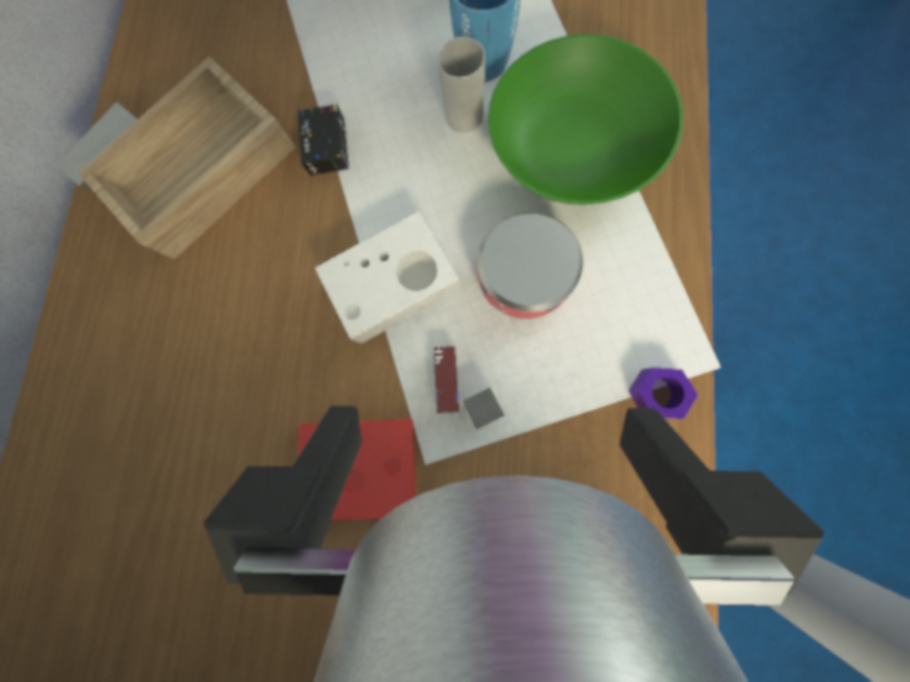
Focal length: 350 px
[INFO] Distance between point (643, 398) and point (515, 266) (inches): 5.6
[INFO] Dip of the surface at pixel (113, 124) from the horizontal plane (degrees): 0
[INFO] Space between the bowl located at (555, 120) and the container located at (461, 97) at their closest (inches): 0.4
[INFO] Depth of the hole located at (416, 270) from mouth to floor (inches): 0.9
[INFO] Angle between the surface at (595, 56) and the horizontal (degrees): 56
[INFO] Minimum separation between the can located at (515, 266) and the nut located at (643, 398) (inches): 3.3
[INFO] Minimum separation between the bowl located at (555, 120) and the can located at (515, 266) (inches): 0.4
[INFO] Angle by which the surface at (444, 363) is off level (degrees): 0
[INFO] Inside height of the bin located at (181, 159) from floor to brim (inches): 1.1
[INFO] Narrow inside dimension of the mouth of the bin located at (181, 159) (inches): 3.3
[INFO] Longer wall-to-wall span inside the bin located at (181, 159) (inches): 5.7
